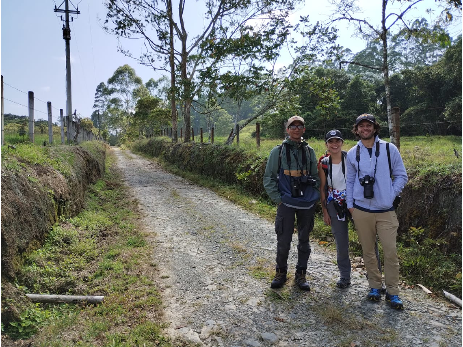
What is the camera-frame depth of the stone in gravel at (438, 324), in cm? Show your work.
Opposite edges: (429, 321), (446, 327)
Physical size parallel to the image plane ≈ 16.0 cm
Apparent size = sqrt((446 - 429)^2 + (327 - 321)^2) = 18 px
Focal length ≈ 300 px
Depth = focal length * physical size / apparent size = 300 * 16.0 / 18 = 266.7 cm
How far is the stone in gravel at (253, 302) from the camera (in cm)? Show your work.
Opposite edges: (246, 302), (260, 302)
Physical size parallel to the image plane ≈ 15.4 cm
Apparent size = 260 - 246 = 14 px
Depth = focal length * physical size / apparent size = 300 * 15.4 / 14 = 330.0 cm
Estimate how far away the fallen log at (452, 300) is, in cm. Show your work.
Opposite edges: (442, 290), (462, 304)
Physical size parallel to the image plane ≈ 24.5 cm
Apparent size = sqrt((462 - 442)^2 + (304 - 290)^2) = 24 px
Depth = focal length * physical size / apparent size = 300 * 24.5 / 24 = 306.2 cm
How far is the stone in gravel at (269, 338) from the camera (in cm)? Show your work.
Opposite edges: (260, 337), (278, 338)
Physical size parallel to the image plane ≈ 15.7 cm
Apparent size = sqrt((278 - 260)^2 + (338 - 337)^2) = 18 px
Depth = focal length * physical size / apparent size = 300 * 15.7 / 18 = 261.7 cm
